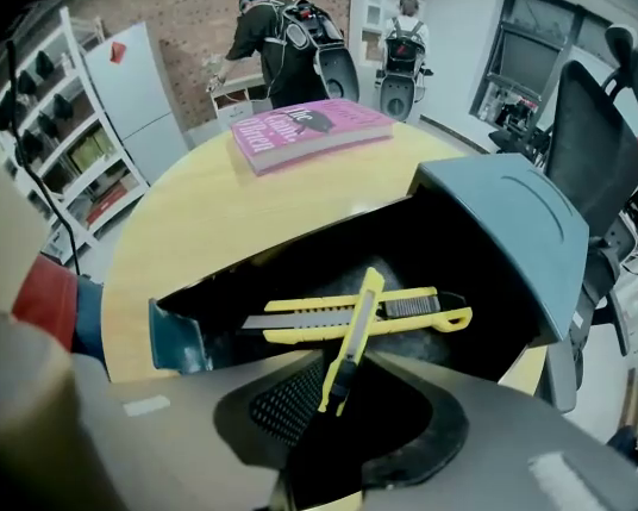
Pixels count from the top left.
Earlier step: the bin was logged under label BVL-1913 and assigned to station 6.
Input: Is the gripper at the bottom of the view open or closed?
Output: At least partly open
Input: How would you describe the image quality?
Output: Wide-angle and distorted, somewhat soft
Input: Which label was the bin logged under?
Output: The bin was logged under label BVL-1913.
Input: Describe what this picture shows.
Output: A gripper is over a dark-lined bin with two yellow utility knives on a round wooden table, with a pink book behind it and two people wearing backpack-like gear in the background.
Input: How far away does the wider utility knife seen at (443, 317) sit from the point where this was shot? (in cm) No need to be exact.
Output: 10
